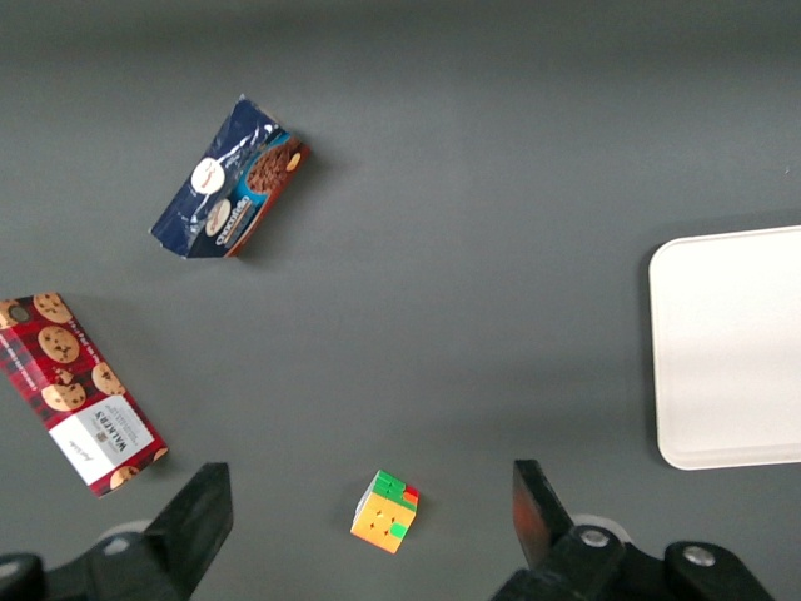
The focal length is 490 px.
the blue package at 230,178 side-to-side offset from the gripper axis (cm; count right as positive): -14.5
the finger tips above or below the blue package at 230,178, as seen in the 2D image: below
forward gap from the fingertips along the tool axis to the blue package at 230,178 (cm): 30.5
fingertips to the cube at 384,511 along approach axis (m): 0.324
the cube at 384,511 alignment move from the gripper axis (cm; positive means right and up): (-0.7, -22.3)
